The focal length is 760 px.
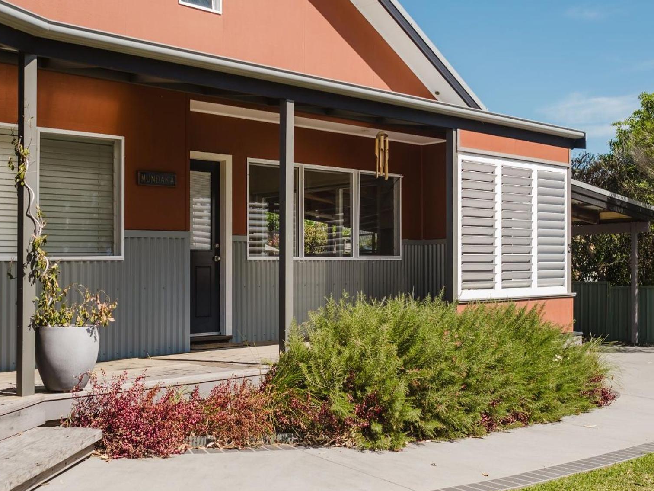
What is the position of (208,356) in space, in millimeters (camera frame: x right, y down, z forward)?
(-1356, 1262, 8714)

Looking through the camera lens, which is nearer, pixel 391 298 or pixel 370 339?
pixel 370 339

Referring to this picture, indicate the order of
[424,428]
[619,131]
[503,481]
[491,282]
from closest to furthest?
[503,481]
[424,428]
[491,282]
[619,131]

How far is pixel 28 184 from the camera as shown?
6163mm

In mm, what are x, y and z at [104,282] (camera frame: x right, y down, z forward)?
(-2414, 403, 8279)

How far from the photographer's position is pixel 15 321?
24.7ft

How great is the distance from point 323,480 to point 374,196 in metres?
6.99

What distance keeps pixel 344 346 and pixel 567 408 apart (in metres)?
2.76

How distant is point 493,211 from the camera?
10752 millimetres

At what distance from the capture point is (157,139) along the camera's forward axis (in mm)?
8759

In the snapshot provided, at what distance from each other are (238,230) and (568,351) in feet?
14.6

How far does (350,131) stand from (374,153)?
1.64 feet

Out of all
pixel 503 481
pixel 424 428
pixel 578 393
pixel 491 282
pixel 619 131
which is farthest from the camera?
pixel 619 131

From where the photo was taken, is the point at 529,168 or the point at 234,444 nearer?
the point at 234,444

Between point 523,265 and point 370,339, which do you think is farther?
point 523,265

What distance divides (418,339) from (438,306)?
155 centimetres

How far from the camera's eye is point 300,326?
7.69m

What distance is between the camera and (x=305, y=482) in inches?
217

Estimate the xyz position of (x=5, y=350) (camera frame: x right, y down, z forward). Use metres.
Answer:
(-3.14, 1.02, 7.46)

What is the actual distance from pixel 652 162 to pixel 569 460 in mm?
10788

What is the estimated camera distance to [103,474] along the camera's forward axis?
5512mm

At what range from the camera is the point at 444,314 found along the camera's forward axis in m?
8.30

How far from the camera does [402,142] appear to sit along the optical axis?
12.4 metres
